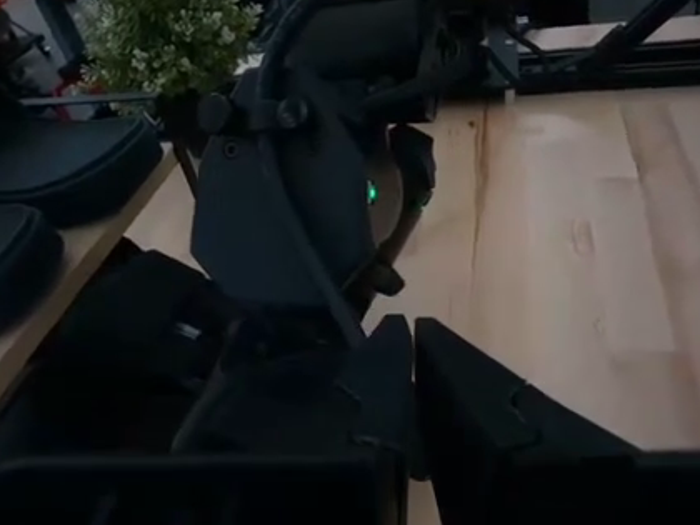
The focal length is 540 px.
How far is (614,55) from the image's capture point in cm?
57.1

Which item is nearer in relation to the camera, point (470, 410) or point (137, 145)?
point (470, 410)

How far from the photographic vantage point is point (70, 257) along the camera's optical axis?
0.278 m

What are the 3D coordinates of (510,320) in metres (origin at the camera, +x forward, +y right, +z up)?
(0.382, 0.115, -0.041)

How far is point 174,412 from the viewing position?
0.340 metres

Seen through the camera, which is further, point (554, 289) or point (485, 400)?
point (554, 289)

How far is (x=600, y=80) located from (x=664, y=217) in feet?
0.741

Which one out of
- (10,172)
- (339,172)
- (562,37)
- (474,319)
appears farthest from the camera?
(562,37)

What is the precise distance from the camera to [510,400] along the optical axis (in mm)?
69

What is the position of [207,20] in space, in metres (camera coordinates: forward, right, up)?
(0.498, -0.132, 0.224)

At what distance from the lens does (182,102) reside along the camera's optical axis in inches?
20.56

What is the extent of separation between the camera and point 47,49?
2930mm

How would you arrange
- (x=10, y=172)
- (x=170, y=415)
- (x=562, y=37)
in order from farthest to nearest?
(x=562, y=37)
(x=170, y=415)
(x=10, y=172)

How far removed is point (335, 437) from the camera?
0.061 metres

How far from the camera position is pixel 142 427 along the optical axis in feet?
1.105

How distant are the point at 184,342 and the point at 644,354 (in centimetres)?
30.4

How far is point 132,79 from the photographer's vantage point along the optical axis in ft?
1.631

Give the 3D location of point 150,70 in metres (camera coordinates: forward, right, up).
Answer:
(0.495, -0.183, 0.176)

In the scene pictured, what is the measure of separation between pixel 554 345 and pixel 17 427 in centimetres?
35.4

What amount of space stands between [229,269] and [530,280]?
0.283m

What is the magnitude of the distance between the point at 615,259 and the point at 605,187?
92 millimetres

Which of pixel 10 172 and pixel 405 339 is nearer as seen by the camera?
pixel 405 339

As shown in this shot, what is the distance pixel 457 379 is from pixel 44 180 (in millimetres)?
275
